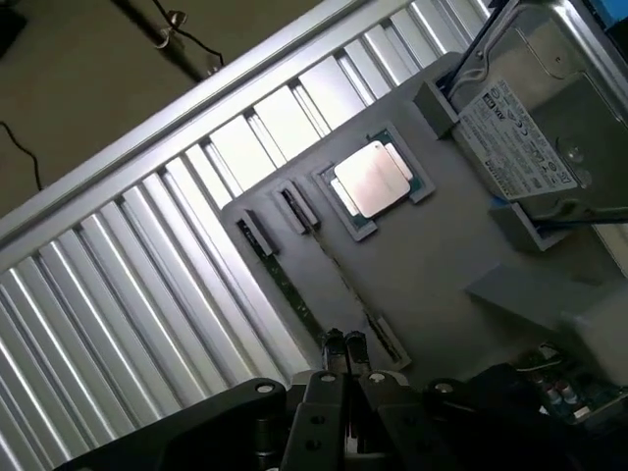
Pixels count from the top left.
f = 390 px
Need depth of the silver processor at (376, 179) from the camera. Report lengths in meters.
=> The camera is 0.255 m from the silver processor at (376, 179).
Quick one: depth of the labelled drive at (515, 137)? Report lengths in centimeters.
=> That's 18.9 cm.
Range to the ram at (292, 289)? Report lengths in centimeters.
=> Its depth is about 26.9 cm.
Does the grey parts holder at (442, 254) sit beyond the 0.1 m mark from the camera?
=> Yep
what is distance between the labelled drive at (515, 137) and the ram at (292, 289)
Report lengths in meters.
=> Around 0.163 m, point to point.
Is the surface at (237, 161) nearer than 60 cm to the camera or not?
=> Yep
